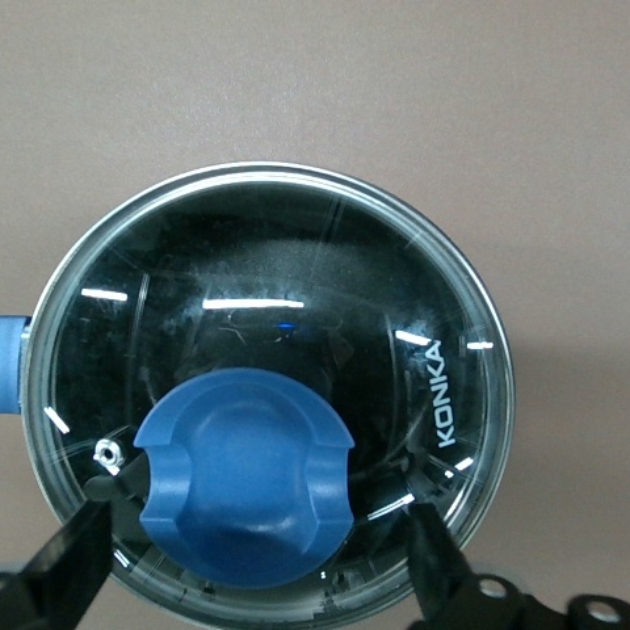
How much is the width of the blue knob? I need it in millimetres. No need to be exact.
Answer:
Roughly 52 mm
Please determine how far apart the lid at (303,289) and the blue knob at (244,466) are. I need it in millimetres. No need to be exact.
Answer:
Roughly 63 mm
